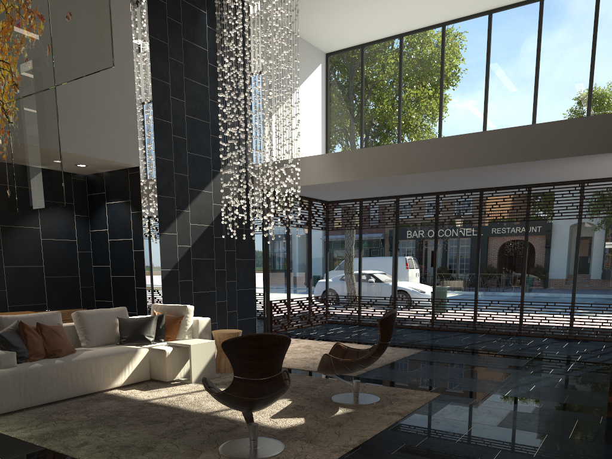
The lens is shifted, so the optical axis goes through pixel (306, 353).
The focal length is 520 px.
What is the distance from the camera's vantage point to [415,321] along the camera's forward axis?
11.1 meters

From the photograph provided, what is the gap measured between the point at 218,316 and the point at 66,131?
372cm

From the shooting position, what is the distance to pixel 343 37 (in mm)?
10522

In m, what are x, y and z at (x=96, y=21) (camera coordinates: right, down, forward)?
(-0.93, -1.47, 2.29)

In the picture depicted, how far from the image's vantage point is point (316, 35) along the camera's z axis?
10.4 metres

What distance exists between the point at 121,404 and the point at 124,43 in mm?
5232

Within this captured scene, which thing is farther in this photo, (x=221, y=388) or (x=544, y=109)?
(x=544, y=109)

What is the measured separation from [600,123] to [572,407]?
4238 mm

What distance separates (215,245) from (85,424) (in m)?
5.14

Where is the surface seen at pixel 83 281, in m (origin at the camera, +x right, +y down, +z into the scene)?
(-3.60, -1.17, 8.34)

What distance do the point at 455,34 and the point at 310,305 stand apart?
5936 millimetres

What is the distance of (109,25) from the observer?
7.39ft

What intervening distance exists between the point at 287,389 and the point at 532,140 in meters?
5.86

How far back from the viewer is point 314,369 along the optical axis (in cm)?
680

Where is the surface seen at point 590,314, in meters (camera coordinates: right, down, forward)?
(5.10, -0.69, 9.22)

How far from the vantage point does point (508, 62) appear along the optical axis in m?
9.37

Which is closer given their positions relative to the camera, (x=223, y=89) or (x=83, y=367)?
(x=83, y=367)

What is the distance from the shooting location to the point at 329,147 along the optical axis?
11.6 metres

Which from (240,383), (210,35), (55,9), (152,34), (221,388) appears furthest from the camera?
(210,35)

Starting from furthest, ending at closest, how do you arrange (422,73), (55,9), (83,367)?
(422,73)
(83,367)
(55,9)

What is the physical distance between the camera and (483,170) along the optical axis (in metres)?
7.97

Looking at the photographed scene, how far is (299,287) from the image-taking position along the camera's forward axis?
1124 cm

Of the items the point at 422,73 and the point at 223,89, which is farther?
the point at 422,73
